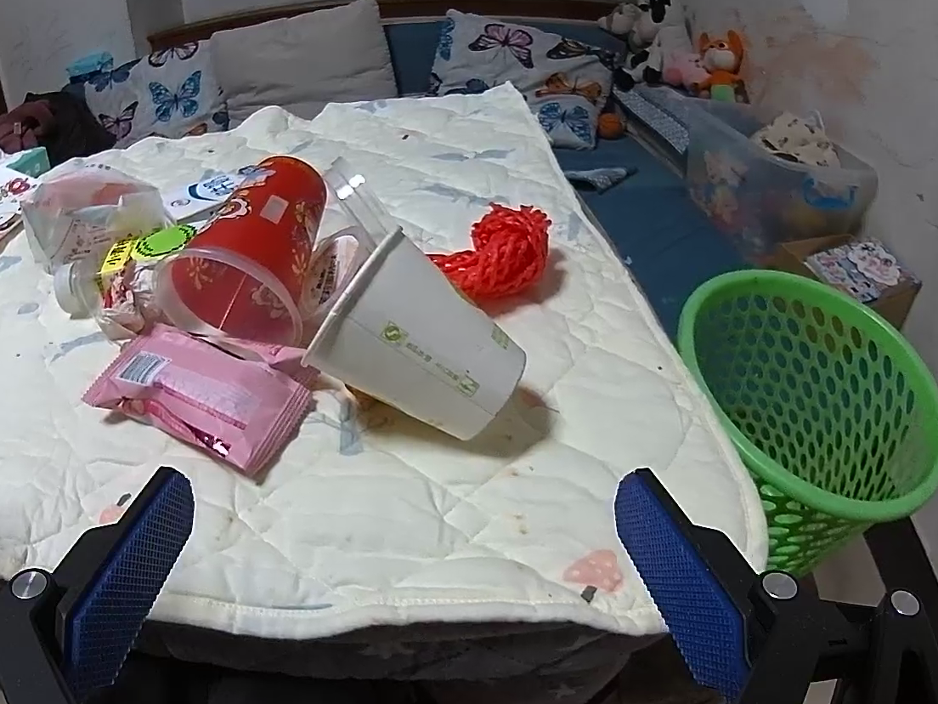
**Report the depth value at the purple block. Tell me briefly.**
I'd need a view that shows the purple block, and this one doesn't.

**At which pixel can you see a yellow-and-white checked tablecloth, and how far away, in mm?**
This photo doesn't show any yellow-and-white checked tablecloth.

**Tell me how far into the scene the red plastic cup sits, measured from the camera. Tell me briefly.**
Roughly 249 mm.

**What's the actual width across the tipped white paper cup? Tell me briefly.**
57 mm or so.

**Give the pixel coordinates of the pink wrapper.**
(203, 389)

